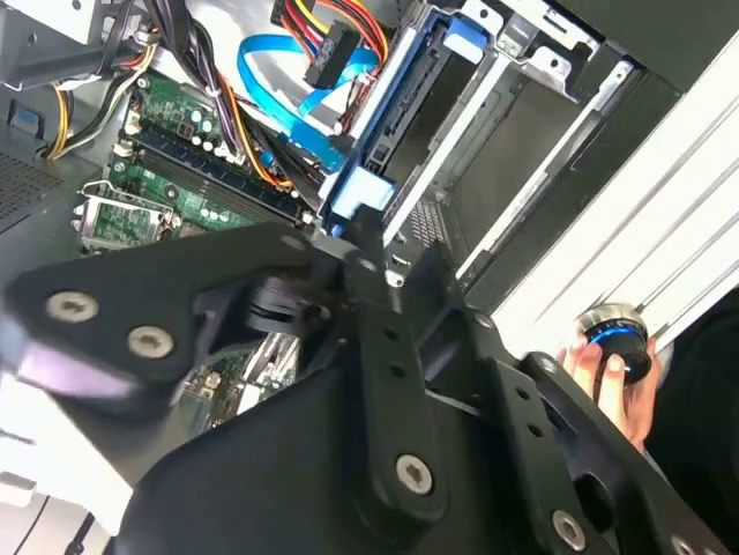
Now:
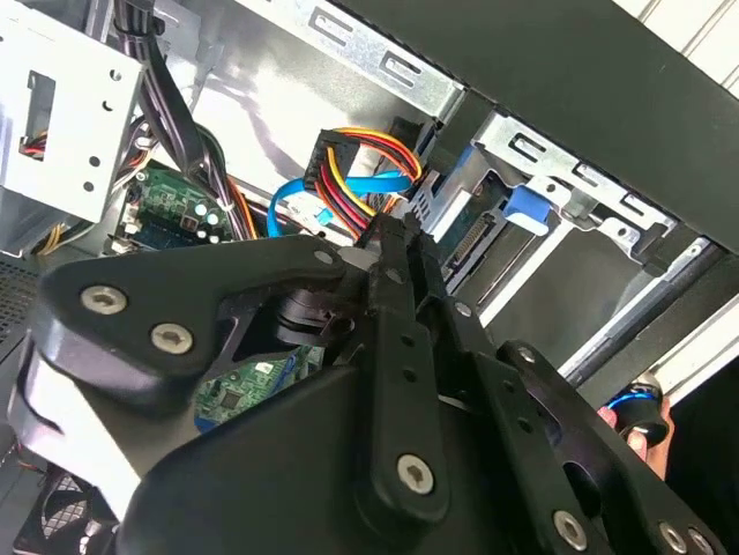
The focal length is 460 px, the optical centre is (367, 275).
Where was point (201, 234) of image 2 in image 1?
[196, 140]
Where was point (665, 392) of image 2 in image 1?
[651, 332]
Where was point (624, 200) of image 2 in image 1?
[546, 16]
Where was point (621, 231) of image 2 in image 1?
[553, 63]
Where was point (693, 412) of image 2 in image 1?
[690, 377]
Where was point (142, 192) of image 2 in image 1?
[143, 99]
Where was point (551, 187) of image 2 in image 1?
[484, 13]
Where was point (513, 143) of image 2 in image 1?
out of view
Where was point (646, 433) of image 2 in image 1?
[627, 370]
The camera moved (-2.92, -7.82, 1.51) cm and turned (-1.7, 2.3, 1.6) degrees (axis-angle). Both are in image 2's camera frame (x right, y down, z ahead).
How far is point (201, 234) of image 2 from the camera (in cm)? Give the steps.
In image 1: (196, 140)
Lens distortion: small
Corrected for the turn = (196, 140) rotated by (1.7, -2.3, -1.6) degrees = (169, 128)
Disparity in y = 128 - 234 = -106 px
Pixels from centre = 128 - 275 = -147 px
Depth = (focal length × move down - pixels from centre × move ahead) / disparity = (460 × (-7.82) - (-147) × 1.51) / (-106) = (-3597.2 - (-221.97)) / (-106) = -3375.23 / (-106) = 31.8 cm
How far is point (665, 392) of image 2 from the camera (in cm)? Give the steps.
In image 1: (651, 332)
Lens distortion: small
Corrected for the turn = (651, 332) rotated by (1.7, -2.3, -1.6) degrees = (627, 310)
Disparity in y = 310 - 392 = -82 px
Pixels from centre = 310 - 275 = 35 px
Depth = (focal length × move down - pixels from centre × move ahead) / disparity = (460 × (-7.82) - 35 × 1.51) / (-82) = (-3597.2 - 52.85) / (-82) = -3650.05 / (-82) = 44.5 cm
